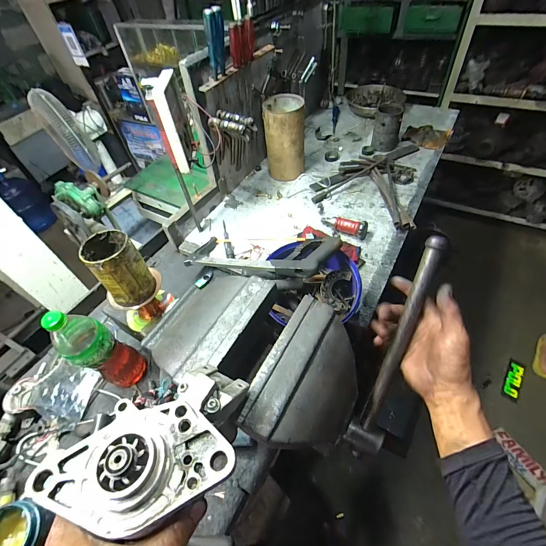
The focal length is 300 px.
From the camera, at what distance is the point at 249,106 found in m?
0.932

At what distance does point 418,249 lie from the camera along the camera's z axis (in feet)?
6.812

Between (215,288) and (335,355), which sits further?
(215,288)

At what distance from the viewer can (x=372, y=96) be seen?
1359 millimetres

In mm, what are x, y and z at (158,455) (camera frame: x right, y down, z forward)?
(-92, 147, 241)

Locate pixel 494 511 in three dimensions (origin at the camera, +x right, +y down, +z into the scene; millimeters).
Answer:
(228, 246, 307)

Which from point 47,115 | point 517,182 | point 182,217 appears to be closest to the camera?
point 182,217

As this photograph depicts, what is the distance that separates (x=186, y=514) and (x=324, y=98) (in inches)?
61.32

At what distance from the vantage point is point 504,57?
5.085ft

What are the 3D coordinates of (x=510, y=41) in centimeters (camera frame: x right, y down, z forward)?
(120.1, -117.1, 150.9)

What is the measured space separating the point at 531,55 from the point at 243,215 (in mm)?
1741

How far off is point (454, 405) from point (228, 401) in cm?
26.7

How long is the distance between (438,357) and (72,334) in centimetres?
61.0

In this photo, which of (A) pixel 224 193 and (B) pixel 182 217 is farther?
(A) pixel 224 193

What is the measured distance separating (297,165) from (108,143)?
1356 mm

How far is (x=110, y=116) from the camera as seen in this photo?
1689 mm

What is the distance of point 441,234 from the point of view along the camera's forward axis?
188.4 cm

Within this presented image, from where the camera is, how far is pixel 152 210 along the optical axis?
1.372 metres

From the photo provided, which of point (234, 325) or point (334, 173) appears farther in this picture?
point (334, 173)

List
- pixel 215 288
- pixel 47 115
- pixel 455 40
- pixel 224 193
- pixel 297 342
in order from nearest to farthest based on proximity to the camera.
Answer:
1. pixel 297 342
2. pixel 215 288
3. pixel 224 193
4. pixel 47 115
5. pixel 455 40

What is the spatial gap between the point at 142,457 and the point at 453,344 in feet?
1.120

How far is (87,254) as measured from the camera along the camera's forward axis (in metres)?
0.479

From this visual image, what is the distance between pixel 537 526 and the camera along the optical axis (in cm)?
29.6
